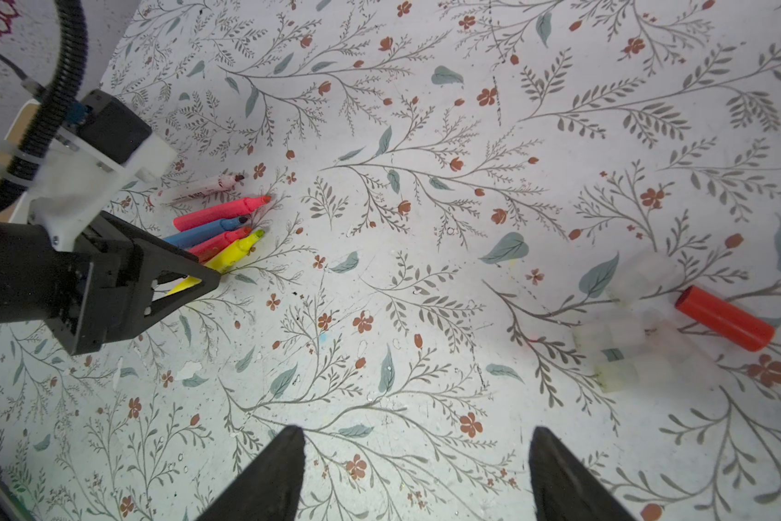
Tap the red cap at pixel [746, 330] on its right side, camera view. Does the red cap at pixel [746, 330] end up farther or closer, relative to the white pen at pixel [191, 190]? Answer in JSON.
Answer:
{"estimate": "closer"}
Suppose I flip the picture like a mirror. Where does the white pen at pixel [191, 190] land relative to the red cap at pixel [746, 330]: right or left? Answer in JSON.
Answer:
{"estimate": "right"}
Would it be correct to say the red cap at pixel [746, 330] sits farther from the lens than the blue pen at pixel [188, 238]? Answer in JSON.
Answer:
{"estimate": "no"}
